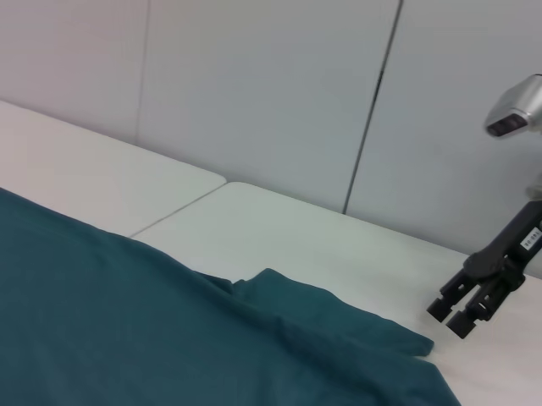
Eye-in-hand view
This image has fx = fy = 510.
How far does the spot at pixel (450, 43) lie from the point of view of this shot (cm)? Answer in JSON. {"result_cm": 68.9}
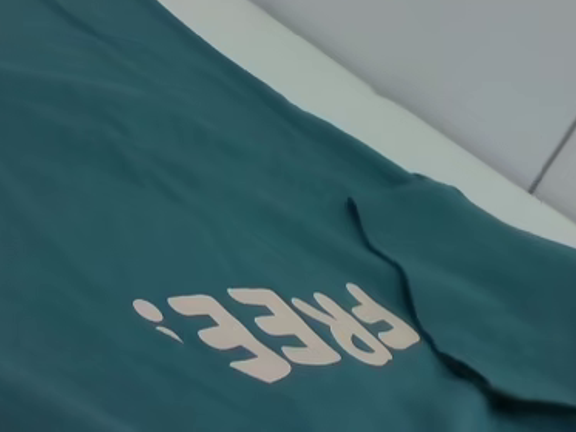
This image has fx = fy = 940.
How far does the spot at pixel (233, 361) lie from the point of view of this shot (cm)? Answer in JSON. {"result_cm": 36.4}
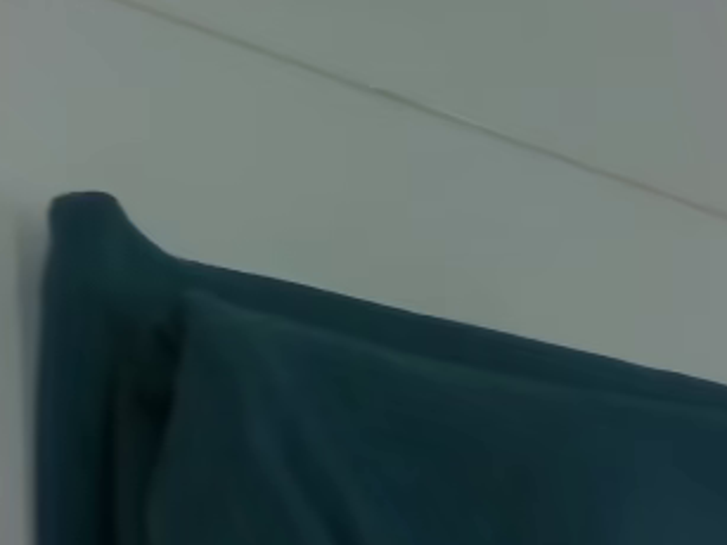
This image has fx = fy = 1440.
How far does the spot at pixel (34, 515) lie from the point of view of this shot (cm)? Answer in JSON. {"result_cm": 22.7}
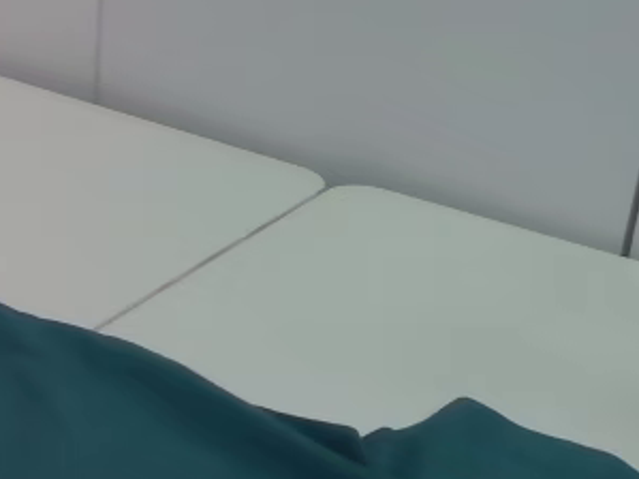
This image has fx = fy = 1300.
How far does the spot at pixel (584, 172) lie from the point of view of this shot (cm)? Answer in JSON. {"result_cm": 80.3}
